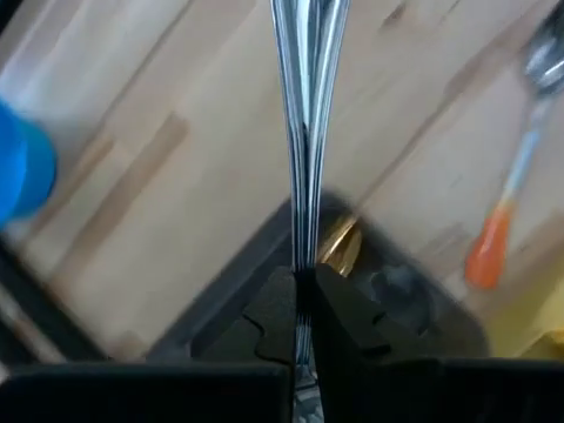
The distance from the camera to pixel (462, 47) is 27.7 centimetres.
The camera depth at pixel (13, 349) is 33.4 centimetres.
The camera is separated from pixel (230, 236) by 31.1 centimetres.
The Euclidean distance from pixel (509, 81) to pixel (246, 382) measures 30.6 centimetres.
The estimated depth of pixel (246, 382) from the camera is 3.5 centimetres.
Of pixel (509, 81) and pixel (47, 40), the one farther from the camera is pixel (47, 40).
Pixel (389, 42) is at a depth of 28.6 centimetres.
Pixel (13, 349) and pixel (230, 236) are 23.3 centimetres apart.
